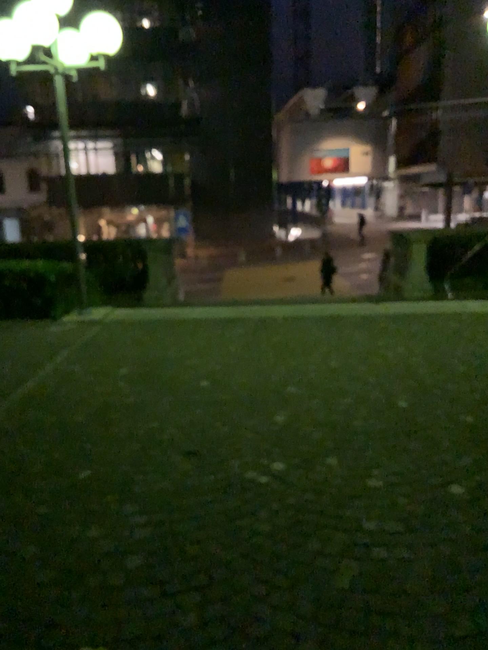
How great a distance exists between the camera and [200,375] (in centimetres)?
494

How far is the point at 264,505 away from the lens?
2785mm

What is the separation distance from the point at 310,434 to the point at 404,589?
1515mm

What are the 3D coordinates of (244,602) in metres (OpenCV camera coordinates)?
(0.00, 1.09, 2.12)

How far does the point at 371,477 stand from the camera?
9.98 feet

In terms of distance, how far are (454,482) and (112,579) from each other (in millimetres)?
1824

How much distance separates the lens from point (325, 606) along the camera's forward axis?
208 cm

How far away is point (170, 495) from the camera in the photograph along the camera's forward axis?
2916mm

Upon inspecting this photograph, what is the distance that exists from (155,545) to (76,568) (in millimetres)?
346

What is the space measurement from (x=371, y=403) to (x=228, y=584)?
7.24 ft

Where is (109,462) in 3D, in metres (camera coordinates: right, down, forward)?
(-0.80, 0.87, 3.31)

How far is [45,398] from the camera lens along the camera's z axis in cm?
442

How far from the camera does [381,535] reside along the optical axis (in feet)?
8.25

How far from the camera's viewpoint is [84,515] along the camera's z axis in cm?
276

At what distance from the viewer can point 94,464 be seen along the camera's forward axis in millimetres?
3287

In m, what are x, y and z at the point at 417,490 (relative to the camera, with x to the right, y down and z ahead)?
(0.91, 0.90, 2.90)

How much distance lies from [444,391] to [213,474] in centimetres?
216
